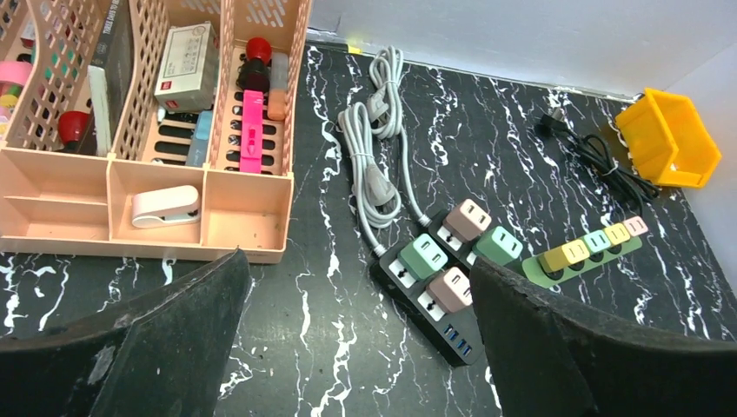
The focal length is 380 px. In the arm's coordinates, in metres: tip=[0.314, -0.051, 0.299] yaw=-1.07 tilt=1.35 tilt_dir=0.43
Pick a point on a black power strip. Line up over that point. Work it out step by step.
Black power strip: pixel (451, 334)
Going straight down, the gripper lands at: (272, 344)
Gap right in the image ≈ 0.196 m
Gap up in the image ≈ 0.016 m
Image right, in the arm's axes = (cos(yaw), sin(yaw)) = (cos(-1.07), sin(-1.07)) = (0.480, -0.877)
Image up, in the arm's axes = (-sin(yaw), cos(yaw)) = (0.877, 0.480)
Move = gap right · image right + gap up · image up = 0.196 · (0.480, -0.877) + 0.016 · (0.877, 0.480) = (0.108, -0.164) m
New position = tip + move = (0.314, -0.051) + (0.108, -0.164) = (0.422, -0.215) m
Distance to move = √(0.108² + (-0.164)²) = 0.196 m
Lined up before the move (within 0.02 m)? 0.196 ≥ 0.02, so no
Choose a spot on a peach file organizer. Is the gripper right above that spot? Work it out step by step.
Peach file organizer: pixel (68, 193)
Going straight down, the gripper lands at: (272, 344)
Gap right in the image ≈ -0.216 m
Gap up in the image ≈ 0.130 m
Image right, in the arm's axes = (cos(yaw), sin(yaw)) = (cos(-1.07), sin(-1.07)) = (0.480, -0.877)
Image up, in the arm's axes = (-sin(yaw), cos(yaw)) = (0.877, 0.480)
Move = gap right · image right + gap up · image up = -0.216 · (0.480, -0.877) + 0.130 · (0.877, 0.480) = (0.010, 0.252) m
New position = tip + move = (0.314, -0.051) + (0.010, 0.252) = (0.324, 0.201) m
Distance to move = √(0.010² + 0.252²) = 0.252 m
Lined up (within 0.02 m)? 0.252 ≥ 0.02, so no
